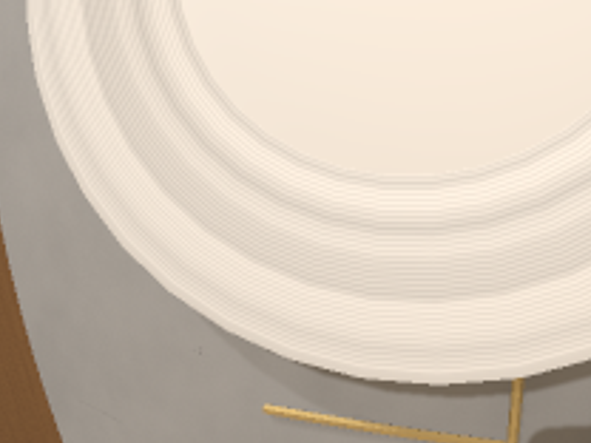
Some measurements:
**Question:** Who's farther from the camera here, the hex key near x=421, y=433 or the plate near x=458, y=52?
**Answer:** The hex key

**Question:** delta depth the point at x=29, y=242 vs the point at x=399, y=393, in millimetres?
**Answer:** 59 millimetres

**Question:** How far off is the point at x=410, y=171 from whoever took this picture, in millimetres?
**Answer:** 158 millimetres

